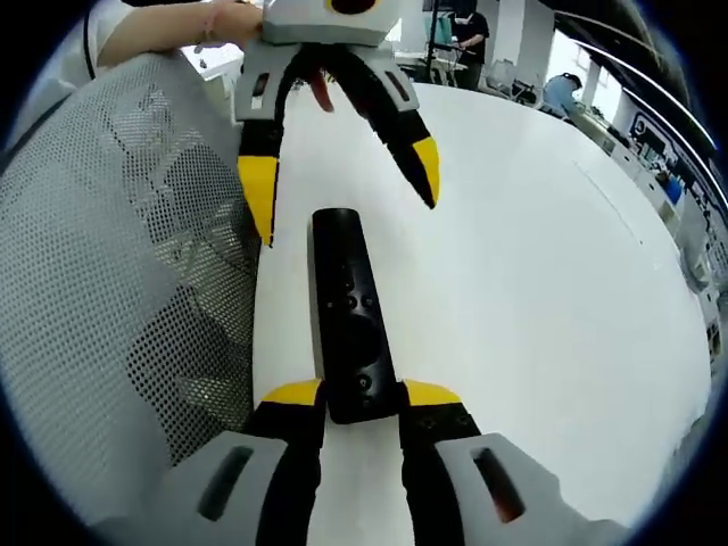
Comparing the point at 437,115 and the point at 222,138, the more distant object is the point at 437,115.
The point at 381,470 and the point at 473,124 differ in depth, and the closer of them is the point at 381,470.
Measured from the camera, the closer of the point at 554,163 and the point at 537,121 is the point at 554,163.
From the viewpoint of this photo, the point at 294,307 is 159 millimeters away.
